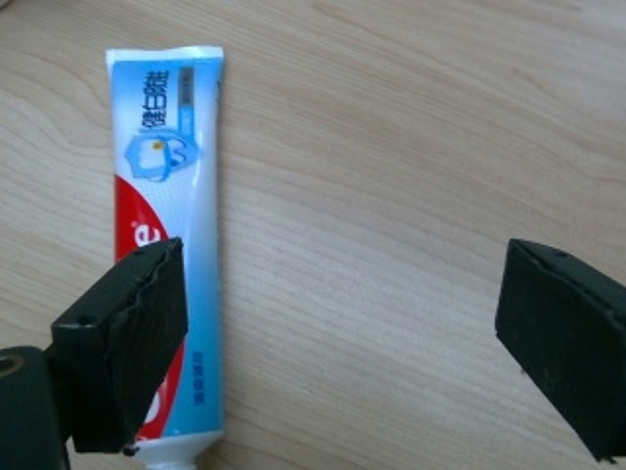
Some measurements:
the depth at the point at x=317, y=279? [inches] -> 7.5 inches.
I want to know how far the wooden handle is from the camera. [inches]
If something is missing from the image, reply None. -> None
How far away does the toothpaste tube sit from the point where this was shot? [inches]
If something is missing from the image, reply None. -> 6.8 inches.
